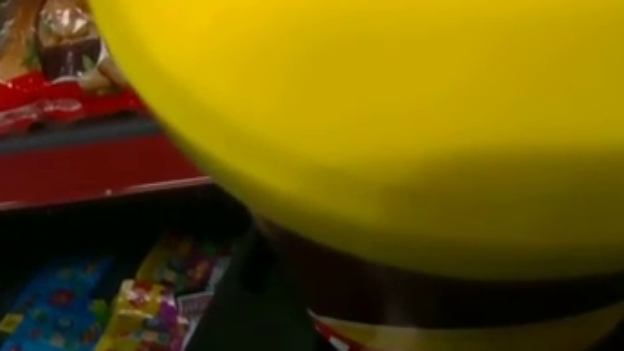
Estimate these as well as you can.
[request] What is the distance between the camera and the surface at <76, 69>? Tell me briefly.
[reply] The depth is 44.4cm.
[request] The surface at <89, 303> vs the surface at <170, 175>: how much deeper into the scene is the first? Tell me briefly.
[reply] Approximately 45.4cm.
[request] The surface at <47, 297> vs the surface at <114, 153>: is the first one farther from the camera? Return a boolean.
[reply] True
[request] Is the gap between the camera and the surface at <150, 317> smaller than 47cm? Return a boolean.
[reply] False
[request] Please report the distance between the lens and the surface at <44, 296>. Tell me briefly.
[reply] The camera is 90.4cm from the surface at <44, 296>.
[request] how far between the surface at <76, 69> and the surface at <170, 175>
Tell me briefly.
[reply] Looks like 10.6cm.
